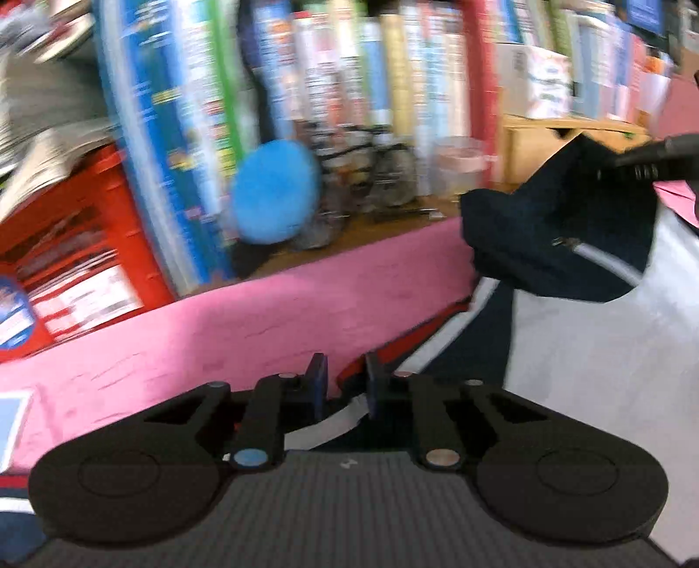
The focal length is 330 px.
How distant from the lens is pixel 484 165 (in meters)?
0.316

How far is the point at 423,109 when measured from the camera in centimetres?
30.1

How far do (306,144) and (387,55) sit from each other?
0.128m

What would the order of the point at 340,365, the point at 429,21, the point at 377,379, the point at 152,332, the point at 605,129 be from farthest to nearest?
the point at 605,129 > the point at 429,21 > the point at 152,332 > the point at 340,365 > the point at 377,379

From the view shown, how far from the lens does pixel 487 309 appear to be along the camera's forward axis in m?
0.170

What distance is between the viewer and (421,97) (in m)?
0.294

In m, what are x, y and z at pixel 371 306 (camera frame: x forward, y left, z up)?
(0.211, -0.014, -0.016)

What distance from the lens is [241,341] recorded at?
19.5cm

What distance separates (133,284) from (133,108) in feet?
0.431

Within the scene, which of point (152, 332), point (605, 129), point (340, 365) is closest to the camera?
point (340, 365)

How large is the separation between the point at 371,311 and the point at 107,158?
0.673 feet

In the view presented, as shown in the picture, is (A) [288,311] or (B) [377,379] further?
(A) [288,311]

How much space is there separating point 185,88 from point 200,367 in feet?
0.622

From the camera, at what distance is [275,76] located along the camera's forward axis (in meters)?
0.221

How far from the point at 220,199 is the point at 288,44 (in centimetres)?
14.1

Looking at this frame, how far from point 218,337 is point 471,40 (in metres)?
0.362

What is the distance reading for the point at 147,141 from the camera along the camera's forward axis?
18.1 centimetres

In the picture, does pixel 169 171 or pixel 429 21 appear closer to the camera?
pixel 169 171

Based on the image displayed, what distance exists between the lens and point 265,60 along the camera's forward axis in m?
0.209

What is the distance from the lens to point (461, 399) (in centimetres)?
8.5

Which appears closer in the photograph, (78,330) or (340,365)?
(340,365)

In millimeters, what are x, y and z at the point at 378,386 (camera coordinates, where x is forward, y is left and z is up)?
(101, -10, -33)

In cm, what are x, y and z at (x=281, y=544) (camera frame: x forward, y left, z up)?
(3.7, 1.0, -4.0)
